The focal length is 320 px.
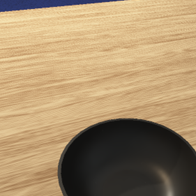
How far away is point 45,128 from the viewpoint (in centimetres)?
40.2

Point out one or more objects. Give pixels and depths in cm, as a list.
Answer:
- bowl (130,177): 33.6 cm

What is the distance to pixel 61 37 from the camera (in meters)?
0.59

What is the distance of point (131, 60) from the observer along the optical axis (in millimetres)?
532

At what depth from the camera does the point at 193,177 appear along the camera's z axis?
304 mm

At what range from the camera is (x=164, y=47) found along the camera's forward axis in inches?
22.39

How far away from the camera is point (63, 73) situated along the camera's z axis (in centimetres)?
49.8
